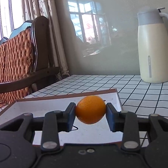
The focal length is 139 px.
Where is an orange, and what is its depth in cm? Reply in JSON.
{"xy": [90, 109], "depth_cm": 12.2}
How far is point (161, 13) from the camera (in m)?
0.417
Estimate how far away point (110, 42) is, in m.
0.694
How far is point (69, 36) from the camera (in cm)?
83.8
